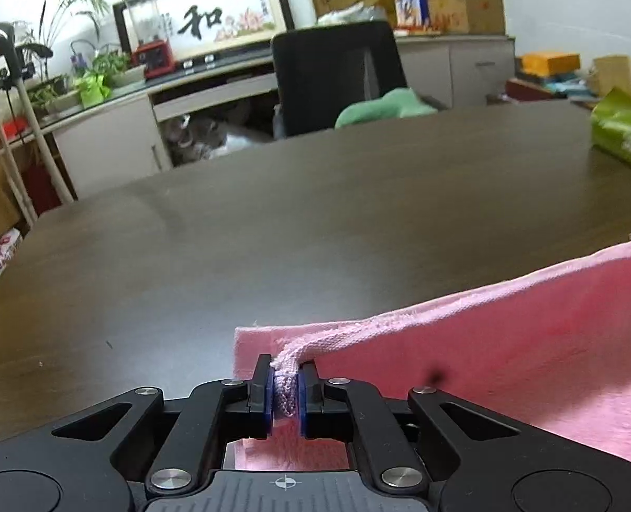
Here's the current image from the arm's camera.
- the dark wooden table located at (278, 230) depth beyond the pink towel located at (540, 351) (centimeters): 15.3
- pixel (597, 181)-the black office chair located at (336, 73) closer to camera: pixel (597, 181)
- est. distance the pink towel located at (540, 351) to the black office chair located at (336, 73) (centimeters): 127.9
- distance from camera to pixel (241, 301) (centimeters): 25.6
